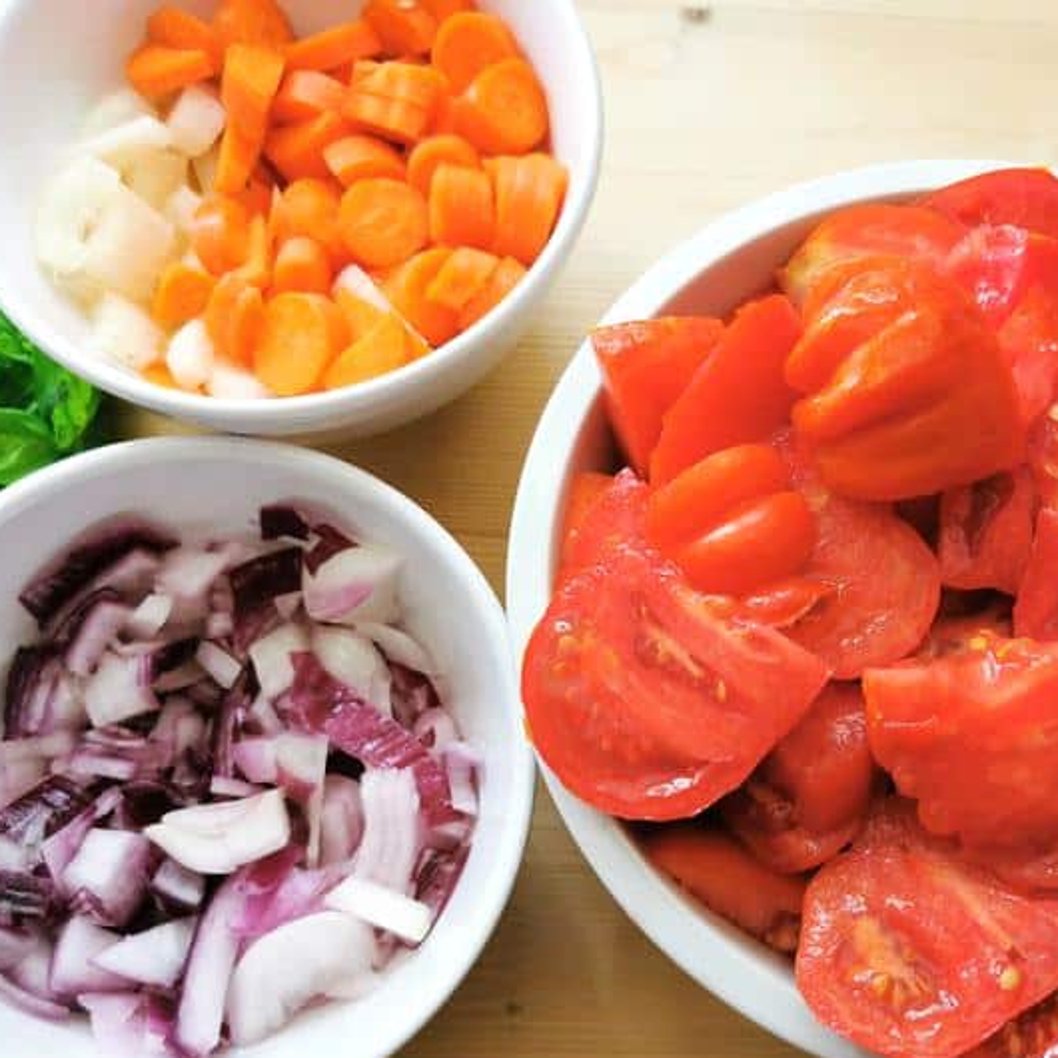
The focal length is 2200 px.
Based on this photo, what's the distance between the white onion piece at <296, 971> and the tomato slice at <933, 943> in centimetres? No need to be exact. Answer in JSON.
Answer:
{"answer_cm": 12}
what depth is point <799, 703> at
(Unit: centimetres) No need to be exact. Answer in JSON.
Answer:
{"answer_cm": 38}
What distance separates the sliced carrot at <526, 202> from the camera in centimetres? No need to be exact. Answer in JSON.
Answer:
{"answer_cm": 45}
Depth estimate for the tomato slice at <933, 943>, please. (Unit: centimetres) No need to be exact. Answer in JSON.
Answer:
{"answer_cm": 38}
